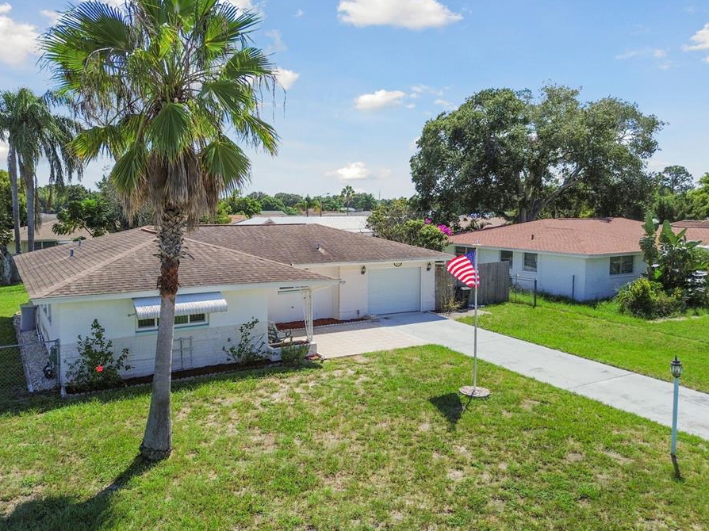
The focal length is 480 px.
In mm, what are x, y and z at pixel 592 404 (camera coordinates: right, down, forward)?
(4788, 2796, 9961)

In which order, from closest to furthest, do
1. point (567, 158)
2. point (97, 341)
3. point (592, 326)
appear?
point (97, 341), point (592, 326), point (567, 158)

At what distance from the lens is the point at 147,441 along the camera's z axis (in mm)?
7468

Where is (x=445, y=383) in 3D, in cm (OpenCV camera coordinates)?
(204, 265, 1100)

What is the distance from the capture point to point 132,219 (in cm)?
760

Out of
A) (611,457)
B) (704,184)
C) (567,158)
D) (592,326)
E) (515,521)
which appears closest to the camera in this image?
(515,521)

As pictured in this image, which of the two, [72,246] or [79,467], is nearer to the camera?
[79,467]

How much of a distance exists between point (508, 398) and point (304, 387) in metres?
4.35

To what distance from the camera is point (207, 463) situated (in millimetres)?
7383

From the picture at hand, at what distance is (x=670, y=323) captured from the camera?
17402mm

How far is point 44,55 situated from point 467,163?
28889 mm

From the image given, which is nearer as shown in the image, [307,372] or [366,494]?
[366,494]

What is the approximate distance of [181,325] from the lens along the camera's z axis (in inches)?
466

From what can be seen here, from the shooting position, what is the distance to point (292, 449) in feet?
25.8

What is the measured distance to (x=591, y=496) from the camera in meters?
6.79

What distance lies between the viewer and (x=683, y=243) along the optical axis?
1983 cm

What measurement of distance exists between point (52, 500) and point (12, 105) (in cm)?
2722

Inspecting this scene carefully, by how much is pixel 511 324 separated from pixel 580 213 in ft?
112

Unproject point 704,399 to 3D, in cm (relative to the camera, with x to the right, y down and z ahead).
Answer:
(728, 277, 1040)

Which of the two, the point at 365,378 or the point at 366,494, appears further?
the point at 365,378

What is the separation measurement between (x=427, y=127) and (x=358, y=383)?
2853cm

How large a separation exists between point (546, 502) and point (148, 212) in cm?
746

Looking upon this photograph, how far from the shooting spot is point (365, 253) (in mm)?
18294
